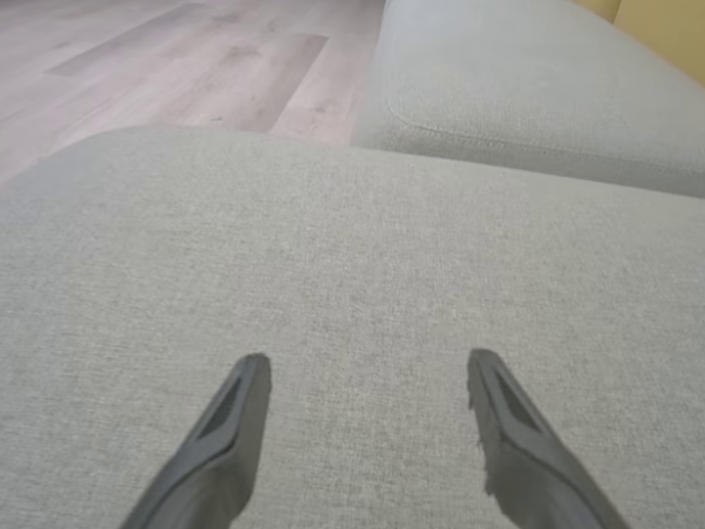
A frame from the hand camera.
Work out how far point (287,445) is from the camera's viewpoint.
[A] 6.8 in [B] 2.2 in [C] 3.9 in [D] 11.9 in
A
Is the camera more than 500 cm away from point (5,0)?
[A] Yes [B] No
B
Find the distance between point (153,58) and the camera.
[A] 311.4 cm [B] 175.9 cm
B
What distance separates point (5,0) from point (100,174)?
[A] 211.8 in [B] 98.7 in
B
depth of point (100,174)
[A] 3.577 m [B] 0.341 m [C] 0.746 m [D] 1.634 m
B
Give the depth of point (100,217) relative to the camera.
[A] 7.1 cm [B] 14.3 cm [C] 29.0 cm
C
